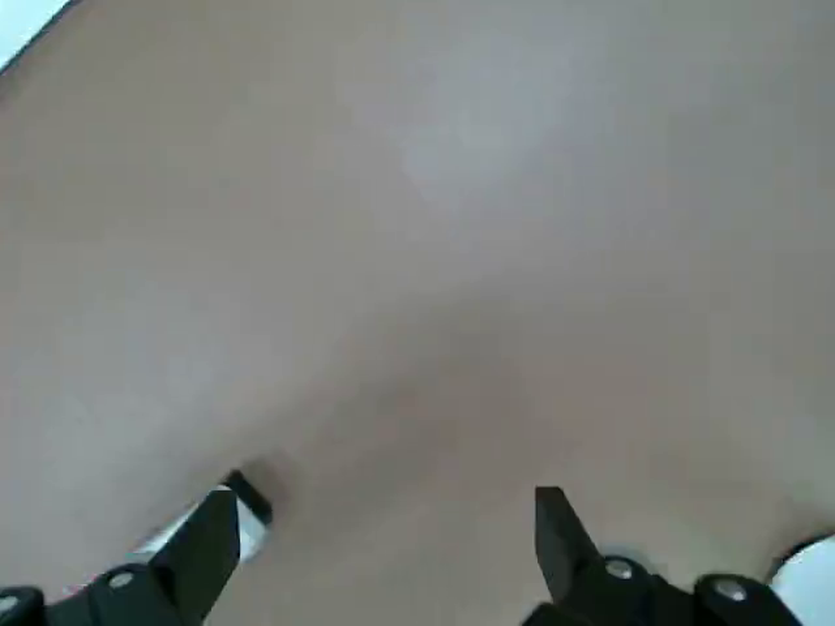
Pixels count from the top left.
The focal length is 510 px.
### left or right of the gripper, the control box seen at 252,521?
Left

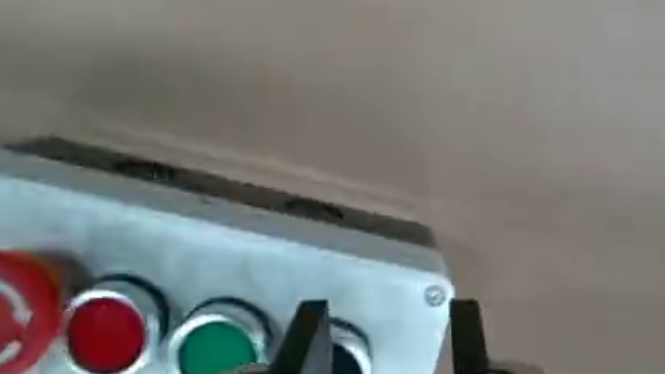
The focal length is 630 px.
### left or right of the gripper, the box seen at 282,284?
Left

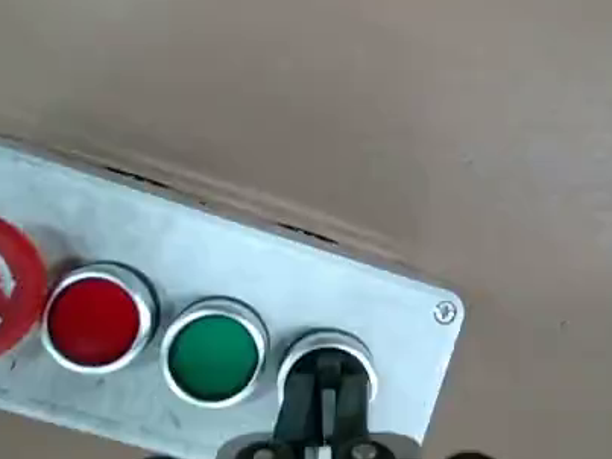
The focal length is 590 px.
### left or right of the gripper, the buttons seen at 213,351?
Left

